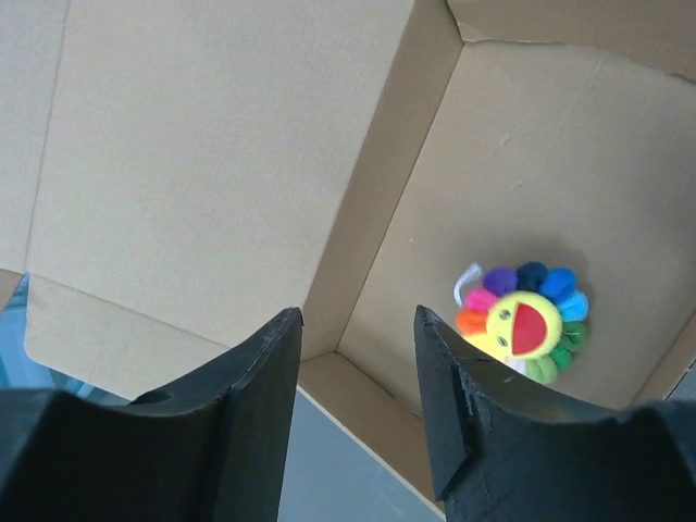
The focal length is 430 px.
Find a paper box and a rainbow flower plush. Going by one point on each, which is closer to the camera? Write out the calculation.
Paper box: pixel (255, 158), depth ≈ 24.9 cm
Rainbow flower plush: pixel (523, 318), depth ≈ 22.6 cm
Compare the depths: 22.6 < 24.9
Closer: rainbow flower plush
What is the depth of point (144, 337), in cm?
28.3
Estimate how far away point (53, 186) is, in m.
0.262
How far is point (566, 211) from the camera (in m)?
0.241
